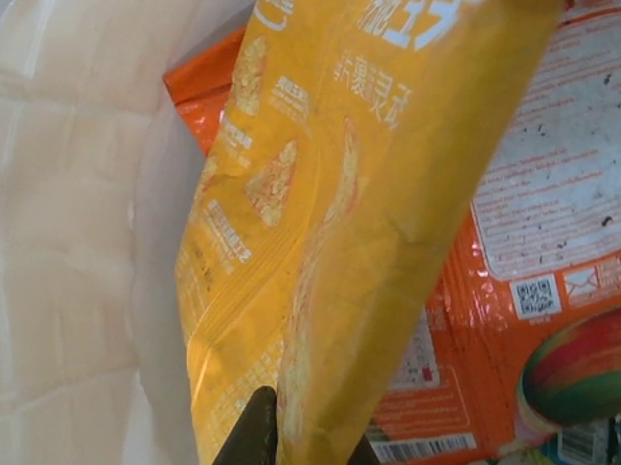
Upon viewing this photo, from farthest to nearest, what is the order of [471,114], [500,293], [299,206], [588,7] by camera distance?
[500,293] → [588,7] → [299,206] → [471,114]

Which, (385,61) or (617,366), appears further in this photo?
(617,366)

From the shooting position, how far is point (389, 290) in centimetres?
6.5

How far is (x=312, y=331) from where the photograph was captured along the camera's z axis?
0.072 m

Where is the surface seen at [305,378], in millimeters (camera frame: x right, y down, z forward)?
(-1, 19, 70)

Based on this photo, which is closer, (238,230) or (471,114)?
(471,114)

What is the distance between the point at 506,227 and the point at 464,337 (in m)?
0.036

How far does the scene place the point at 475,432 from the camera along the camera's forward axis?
177mm

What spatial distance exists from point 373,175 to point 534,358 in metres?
0.119

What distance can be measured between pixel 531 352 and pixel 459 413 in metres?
0.031

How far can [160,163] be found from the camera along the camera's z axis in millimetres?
164

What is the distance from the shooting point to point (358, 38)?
91 millimetres

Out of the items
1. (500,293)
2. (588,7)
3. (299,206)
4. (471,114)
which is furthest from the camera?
(500,293)

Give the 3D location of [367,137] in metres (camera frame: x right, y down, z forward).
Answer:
(0.008, -0.014, 0.078)

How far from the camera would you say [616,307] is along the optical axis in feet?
0.510

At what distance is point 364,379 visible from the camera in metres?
0.066

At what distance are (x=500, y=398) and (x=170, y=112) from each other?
5.41 inches

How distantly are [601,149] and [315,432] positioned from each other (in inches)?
4.74

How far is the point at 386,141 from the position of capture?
0.235ft

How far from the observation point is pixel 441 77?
0.218 ft

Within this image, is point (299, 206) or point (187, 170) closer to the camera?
point (299, 206)

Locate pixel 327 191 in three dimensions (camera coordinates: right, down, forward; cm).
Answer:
(0.3, -0.7, 9.5)
